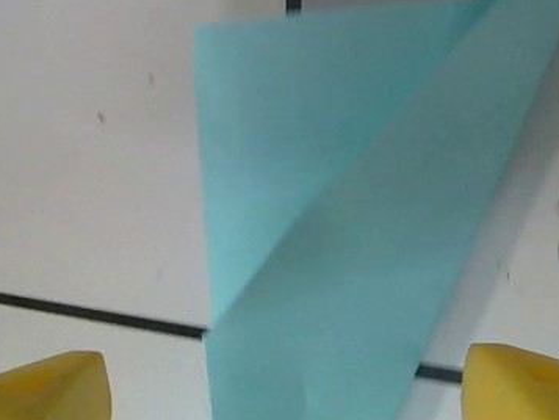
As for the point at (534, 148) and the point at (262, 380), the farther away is the point at (262, 380).
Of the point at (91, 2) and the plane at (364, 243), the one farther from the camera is the point at (91, 2).
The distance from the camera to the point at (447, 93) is 13.0 cm.
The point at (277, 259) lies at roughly 14.8 cm from the camera.
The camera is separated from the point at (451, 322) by 14.5 cm.
